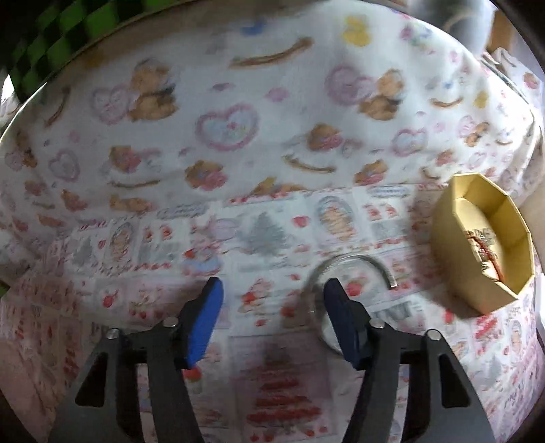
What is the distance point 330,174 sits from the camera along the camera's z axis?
6.02 inches

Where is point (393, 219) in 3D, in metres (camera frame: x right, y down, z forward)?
(0.097, -0.007, 0.146)

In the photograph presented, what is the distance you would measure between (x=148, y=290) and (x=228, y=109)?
4.87 inches

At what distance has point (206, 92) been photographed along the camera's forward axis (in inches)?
3.45

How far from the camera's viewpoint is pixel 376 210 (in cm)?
15.1

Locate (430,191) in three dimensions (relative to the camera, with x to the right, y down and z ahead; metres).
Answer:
(0.160, -0.036, 0.163)

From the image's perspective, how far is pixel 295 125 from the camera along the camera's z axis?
0.114 m

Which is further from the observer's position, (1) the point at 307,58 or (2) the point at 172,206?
(2) the point at 172,206

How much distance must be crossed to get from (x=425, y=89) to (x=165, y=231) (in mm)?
212

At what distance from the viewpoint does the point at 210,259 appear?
5.24 inches

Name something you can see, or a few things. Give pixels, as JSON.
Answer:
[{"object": "silver open bangle", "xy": [367, 258]}, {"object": "gold octagonal box", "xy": [453, 245]}]

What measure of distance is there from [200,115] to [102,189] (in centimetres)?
10.3

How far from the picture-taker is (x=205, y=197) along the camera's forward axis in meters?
0.155

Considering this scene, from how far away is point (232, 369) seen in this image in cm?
9.7

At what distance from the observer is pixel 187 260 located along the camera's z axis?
0.132 m

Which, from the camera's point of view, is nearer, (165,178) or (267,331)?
(267,331)

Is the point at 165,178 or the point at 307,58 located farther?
the point at 165,178
